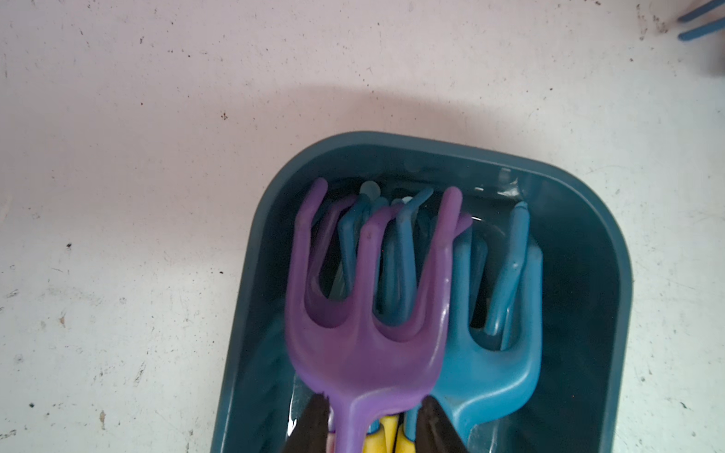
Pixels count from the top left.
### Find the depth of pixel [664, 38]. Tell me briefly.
Estimated at 19.7 cm.

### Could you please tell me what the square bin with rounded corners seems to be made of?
It seems to be plastic.

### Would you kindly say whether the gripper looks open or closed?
The gripper looks at least partly open, as there is a gap between its two fingertips.

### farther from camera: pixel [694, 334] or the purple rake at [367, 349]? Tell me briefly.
pixel [694, 334]

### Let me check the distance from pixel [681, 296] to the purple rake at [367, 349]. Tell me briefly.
About 20.8 cm, straight-line.

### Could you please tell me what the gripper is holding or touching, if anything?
The dark fingers are on either side of the narrow neck of a purple, fork-shaped item, though it isn't clear whether they are touching it.

